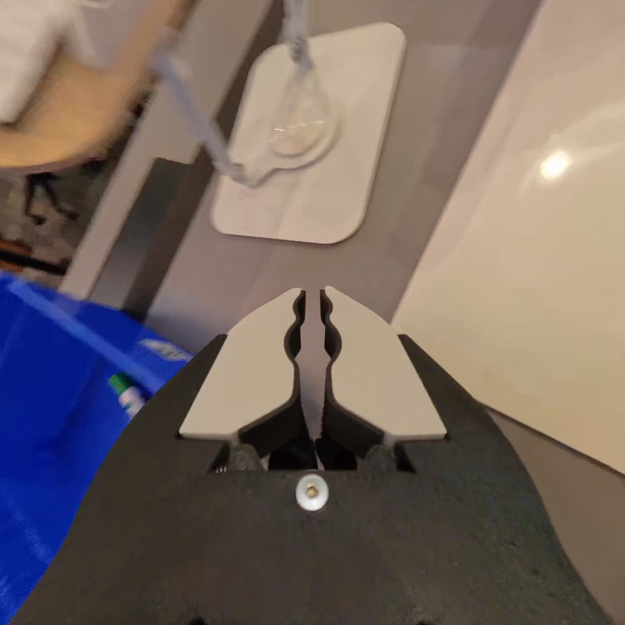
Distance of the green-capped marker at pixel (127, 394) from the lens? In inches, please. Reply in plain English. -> Depth: 10.4 inches.
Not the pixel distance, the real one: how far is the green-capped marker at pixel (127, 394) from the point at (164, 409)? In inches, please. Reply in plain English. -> roughly 9.9 inches
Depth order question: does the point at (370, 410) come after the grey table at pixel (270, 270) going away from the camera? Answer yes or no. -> No.
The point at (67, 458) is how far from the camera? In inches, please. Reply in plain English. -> 11.9 inches from the camera.
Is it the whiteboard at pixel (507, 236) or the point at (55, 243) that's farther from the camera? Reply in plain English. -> The point at (55, 243) is deeper.
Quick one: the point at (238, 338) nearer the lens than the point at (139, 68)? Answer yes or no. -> Yes.
